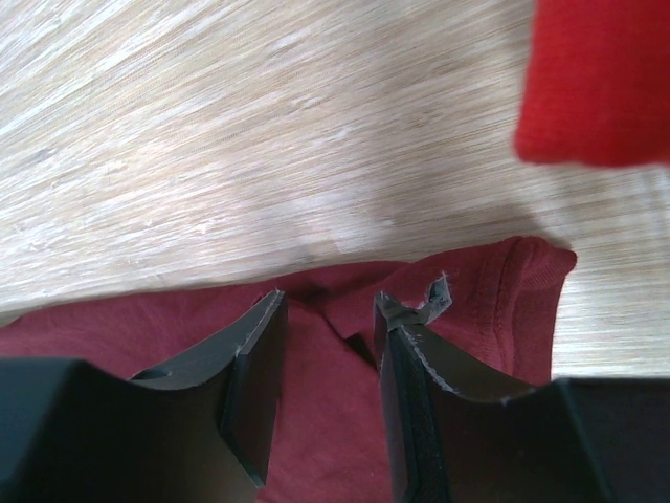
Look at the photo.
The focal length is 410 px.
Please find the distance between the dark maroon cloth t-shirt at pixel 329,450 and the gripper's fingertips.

~5.0 inches

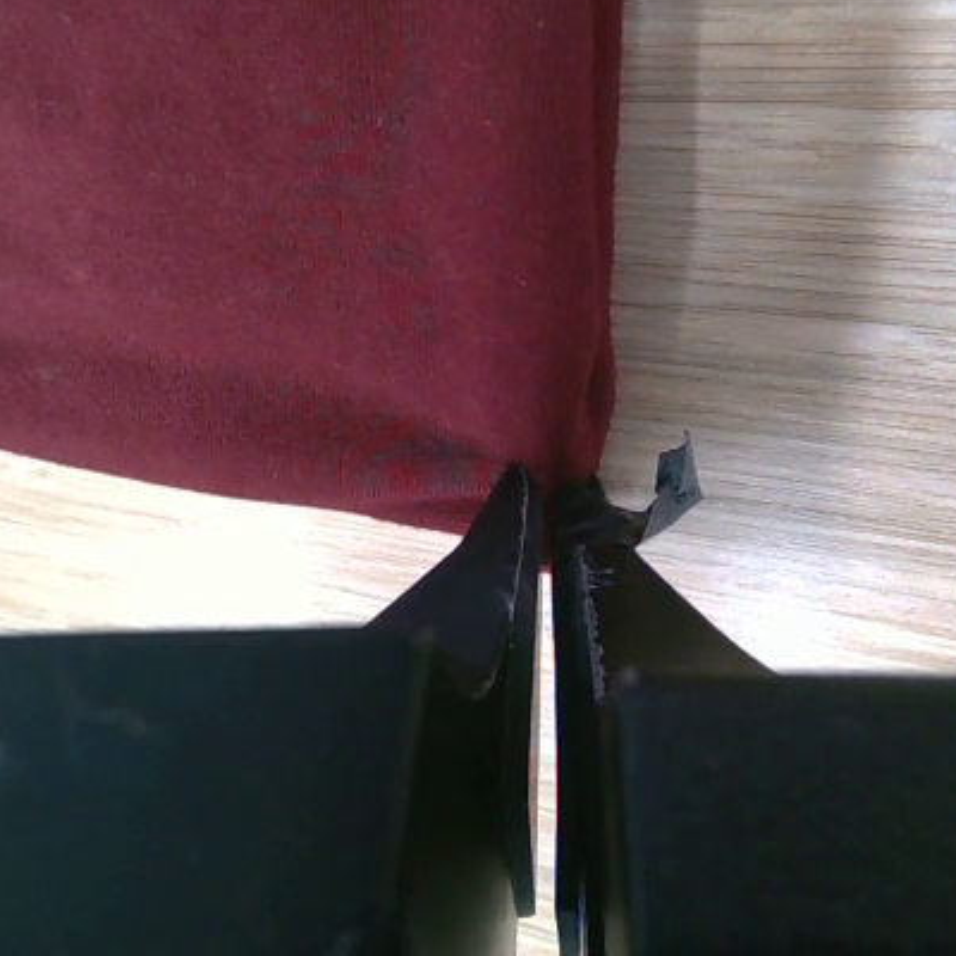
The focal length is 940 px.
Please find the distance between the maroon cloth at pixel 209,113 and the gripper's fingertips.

~3.0 inches

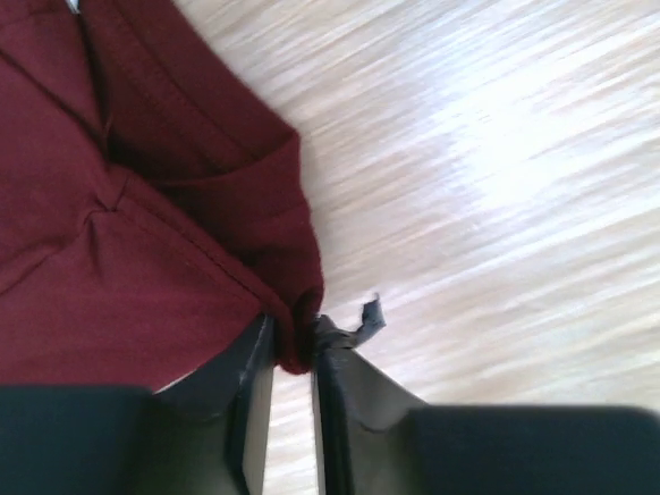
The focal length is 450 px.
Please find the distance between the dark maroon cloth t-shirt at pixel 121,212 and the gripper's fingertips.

~2.7 inches

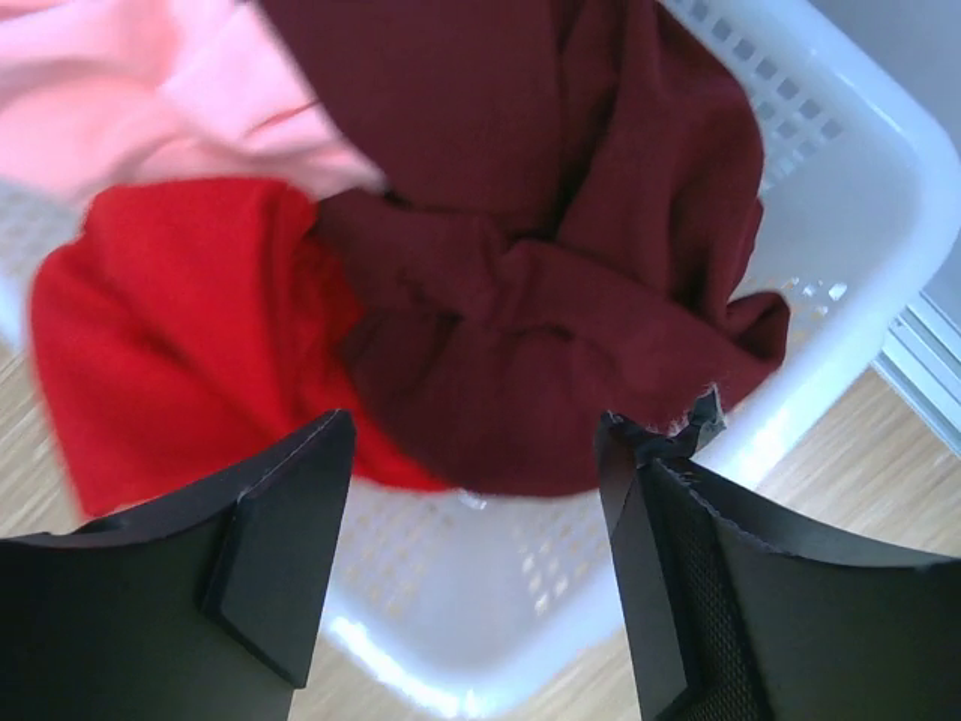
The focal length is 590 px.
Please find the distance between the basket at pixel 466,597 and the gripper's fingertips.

~4.8 inches

